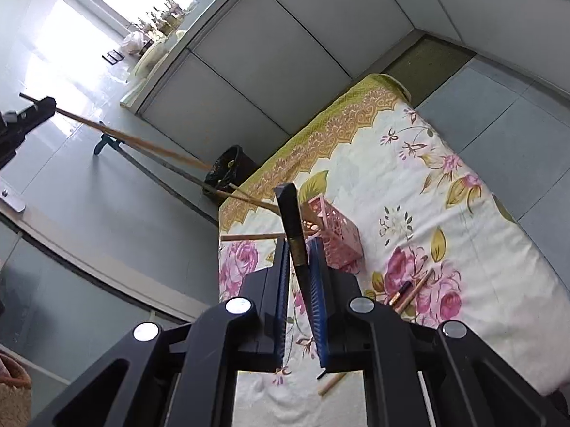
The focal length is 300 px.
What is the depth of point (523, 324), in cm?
21.9
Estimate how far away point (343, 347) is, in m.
0.066
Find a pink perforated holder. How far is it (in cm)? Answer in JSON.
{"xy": [340, 236], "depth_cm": 43.2}
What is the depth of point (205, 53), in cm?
113.5
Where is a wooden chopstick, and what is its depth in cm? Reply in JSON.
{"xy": [334, 380], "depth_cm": 34.2}
